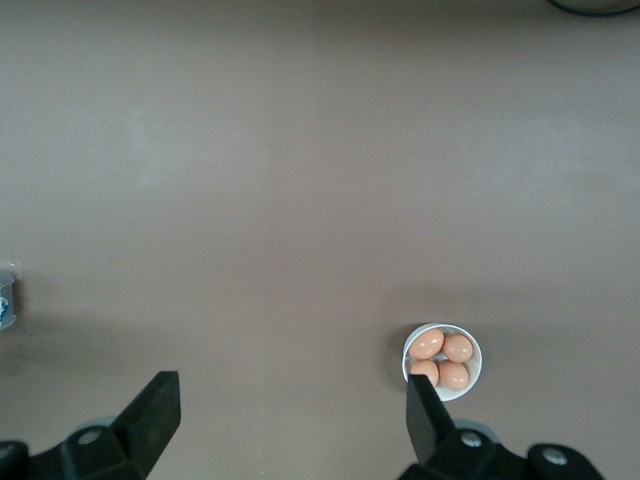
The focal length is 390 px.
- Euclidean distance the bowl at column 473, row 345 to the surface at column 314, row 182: 34.7 cm
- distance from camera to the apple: Not in this picture
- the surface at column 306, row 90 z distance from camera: 57.1 cm
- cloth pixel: No cloth in this image
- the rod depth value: Not visible
